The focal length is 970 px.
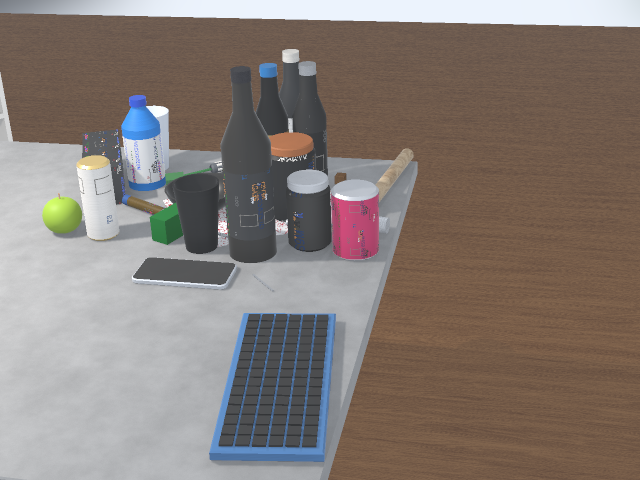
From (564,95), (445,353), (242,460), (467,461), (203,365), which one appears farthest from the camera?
(564,95)

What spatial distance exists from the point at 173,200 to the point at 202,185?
11.2 centimetres

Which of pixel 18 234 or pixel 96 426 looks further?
pixel 18 234

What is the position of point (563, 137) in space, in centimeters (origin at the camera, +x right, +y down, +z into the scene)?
(105.7, -44.5, 422.5)

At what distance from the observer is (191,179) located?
1.55 meters

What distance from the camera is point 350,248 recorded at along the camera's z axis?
4.930 feet

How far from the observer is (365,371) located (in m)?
2.70

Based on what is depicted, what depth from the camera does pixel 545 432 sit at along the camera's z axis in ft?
8.00

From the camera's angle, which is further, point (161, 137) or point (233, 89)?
point (161, 137)

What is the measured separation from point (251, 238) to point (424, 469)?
1.06 m

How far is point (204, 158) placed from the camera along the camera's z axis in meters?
1.92

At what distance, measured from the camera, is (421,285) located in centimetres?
311.5

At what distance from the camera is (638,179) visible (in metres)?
3.80

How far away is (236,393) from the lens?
1.19 meters

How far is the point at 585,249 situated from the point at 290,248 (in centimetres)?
198.0

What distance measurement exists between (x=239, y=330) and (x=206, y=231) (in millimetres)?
260

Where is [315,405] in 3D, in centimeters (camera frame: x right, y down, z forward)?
(-0.5, 19.8, 116.3)
